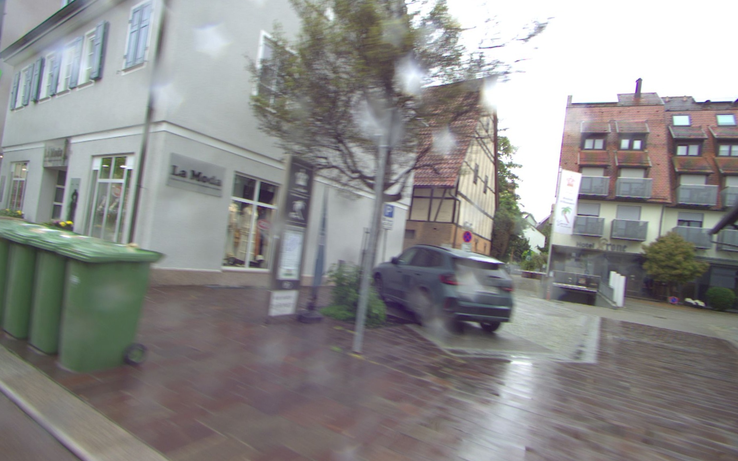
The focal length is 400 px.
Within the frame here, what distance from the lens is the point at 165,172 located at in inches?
303

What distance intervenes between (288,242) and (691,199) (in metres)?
31.1

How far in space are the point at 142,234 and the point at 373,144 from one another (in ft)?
16.7

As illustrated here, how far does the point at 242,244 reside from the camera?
32.8 feet

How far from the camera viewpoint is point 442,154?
7.57 meters

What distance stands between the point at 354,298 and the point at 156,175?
447 centimetres

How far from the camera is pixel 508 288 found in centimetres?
778

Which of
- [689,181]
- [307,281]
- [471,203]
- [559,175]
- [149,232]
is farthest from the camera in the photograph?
[689,181]

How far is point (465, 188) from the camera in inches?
817

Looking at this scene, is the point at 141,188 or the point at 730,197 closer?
the point at 141,188

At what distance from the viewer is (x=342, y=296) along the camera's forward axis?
7.89 metres

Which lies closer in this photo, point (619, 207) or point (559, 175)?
point (559, 175)

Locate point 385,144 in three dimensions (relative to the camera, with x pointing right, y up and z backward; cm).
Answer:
(22, 111, -536)

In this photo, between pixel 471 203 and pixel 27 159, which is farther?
pixel 471 203

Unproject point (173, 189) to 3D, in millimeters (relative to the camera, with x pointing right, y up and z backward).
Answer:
(-3876, 779, -7854)

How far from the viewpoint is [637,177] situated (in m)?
28.7

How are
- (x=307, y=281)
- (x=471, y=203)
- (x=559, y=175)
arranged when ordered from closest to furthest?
(x=307, y=281) → (x=471, y=203) → (x=559, y=175)

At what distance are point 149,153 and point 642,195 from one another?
30.0 meters

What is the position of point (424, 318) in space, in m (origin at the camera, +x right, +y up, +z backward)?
(1.11, -1.69, -7.88)

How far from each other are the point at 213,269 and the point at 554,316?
11.1m

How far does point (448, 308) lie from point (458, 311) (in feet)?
0.63

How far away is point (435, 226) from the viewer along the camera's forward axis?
781 inches

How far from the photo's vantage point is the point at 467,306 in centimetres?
749
